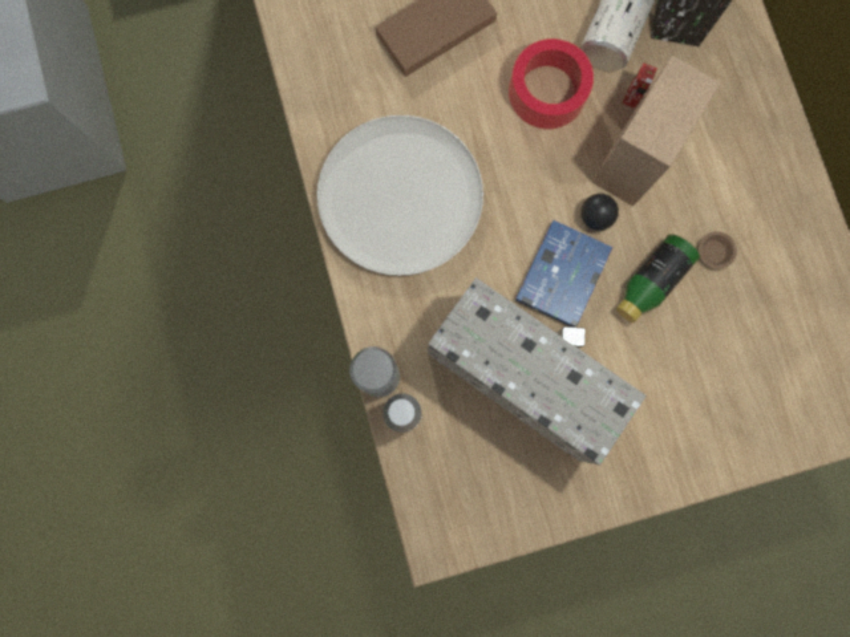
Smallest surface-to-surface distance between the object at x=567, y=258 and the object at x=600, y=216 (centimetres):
0.9 centimeters
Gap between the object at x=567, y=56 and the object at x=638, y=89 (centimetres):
5.0 centimeters
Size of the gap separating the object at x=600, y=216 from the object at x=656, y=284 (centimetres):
6.2 centimeters
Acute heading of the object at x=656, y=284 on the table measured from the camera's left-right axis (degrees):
49 degrees
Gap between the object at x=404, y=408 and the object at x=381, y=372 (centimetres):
0.7 centimeters
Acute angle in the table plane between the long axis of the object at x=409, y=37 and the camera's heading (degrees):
56 degrees
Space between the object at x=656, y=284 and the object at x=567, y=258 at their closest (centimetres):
3.6 centimeters
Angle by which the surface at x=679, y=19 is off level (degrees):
90 degrees
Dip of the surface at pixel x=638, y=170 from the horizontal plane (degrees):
90 degrees
